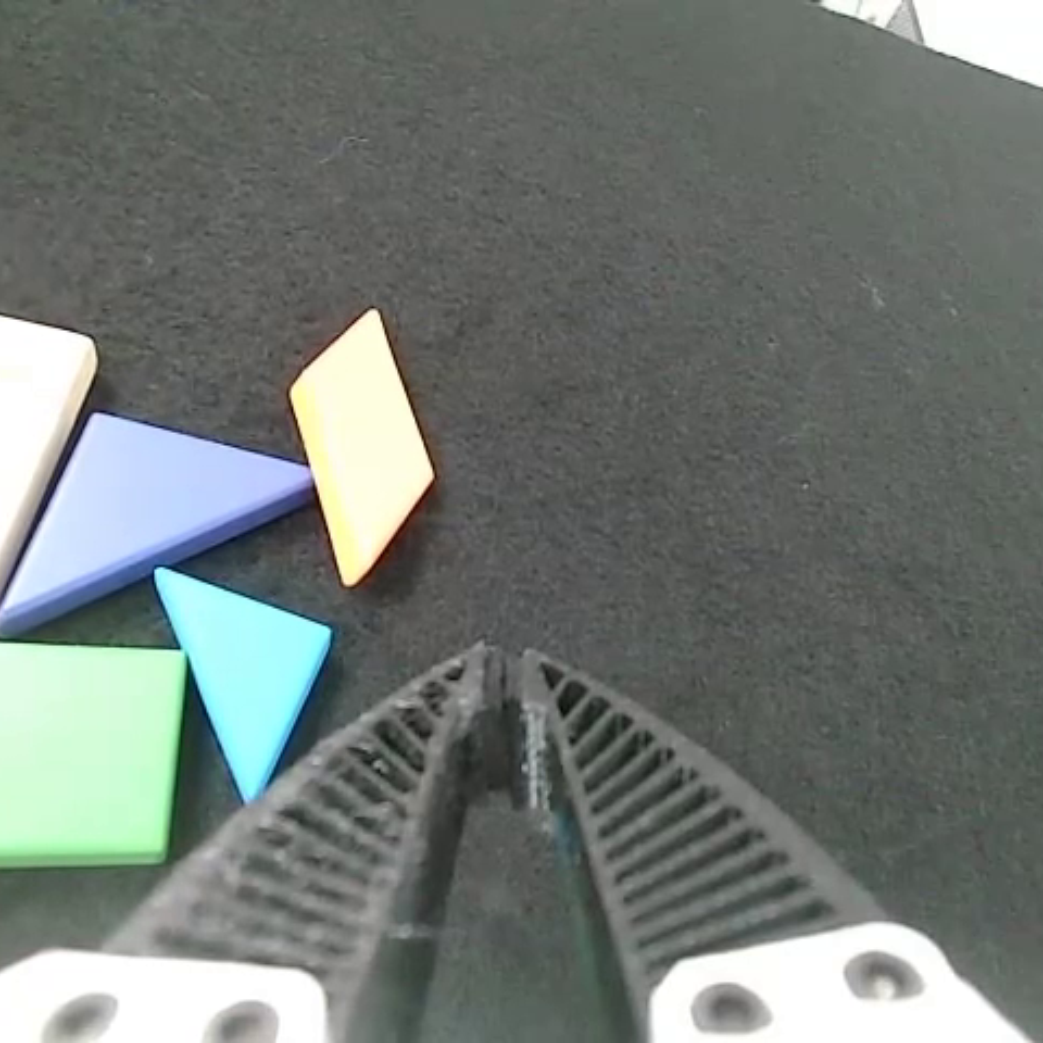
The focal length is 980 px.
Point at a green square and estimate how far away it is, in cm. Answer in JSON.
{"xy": [55, 759], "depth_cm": 16.1}
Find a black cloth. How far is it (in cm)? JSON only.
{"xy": [842, 363], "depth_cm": 27.0}
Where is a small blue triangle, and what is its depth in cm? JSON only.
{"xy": [253, 652], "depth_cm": 17.9}
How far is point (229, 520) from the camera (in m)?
0.192
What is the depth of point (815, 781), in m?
0.206
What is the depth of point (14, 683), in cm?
16.5
